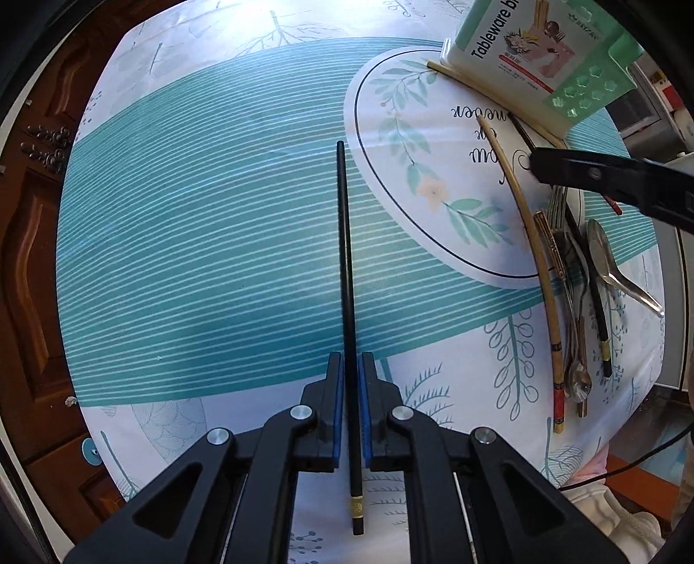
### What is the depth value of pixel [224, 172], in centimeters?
13.2

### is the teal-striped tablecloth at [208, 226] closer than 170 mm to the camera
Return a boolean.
True

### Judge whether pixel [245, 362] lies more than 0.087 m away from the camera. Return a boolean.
True

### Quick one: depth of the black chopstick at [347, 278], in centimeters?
13.4

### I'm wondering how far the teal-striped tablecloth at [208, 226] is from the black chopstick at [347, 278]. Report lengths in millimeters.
82

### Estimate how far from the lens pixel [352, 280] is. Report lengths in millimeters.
136

